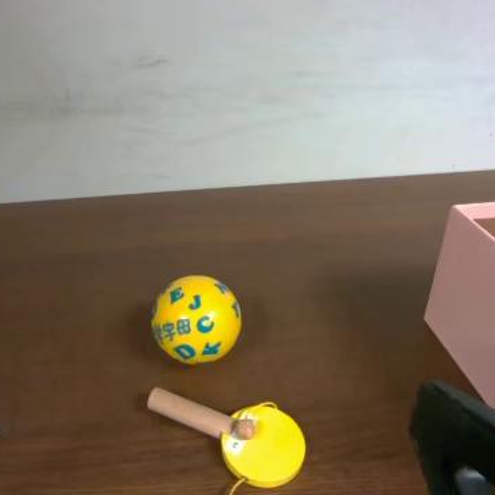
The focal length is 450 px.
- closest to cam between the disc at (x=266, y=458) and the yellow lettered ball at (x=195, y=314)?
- Between the disc at (x=266, y=458) and the yellow lettered ball at (x=195, y=314), the one that comes first in depth is the disc.
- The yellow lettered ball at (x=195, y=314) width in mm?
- The real-world width of the yellow lettered ball at (x=195, y=314) is close to 62 millimetres.
